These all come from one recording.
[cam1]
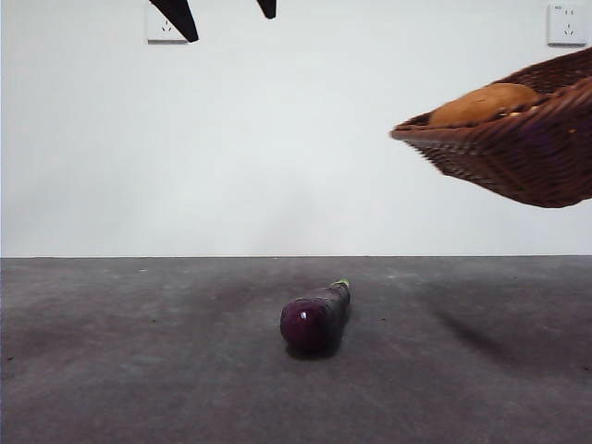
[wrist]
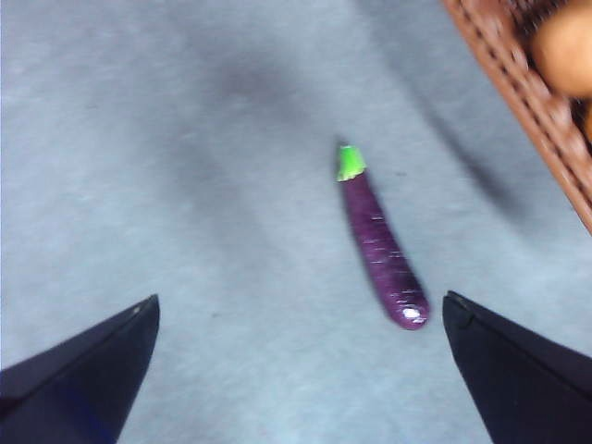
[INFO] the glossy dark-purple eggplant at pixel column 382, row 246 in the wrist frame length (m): 0.178
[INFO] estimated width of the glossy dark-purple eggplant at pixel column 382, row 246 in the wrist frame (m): 0.032
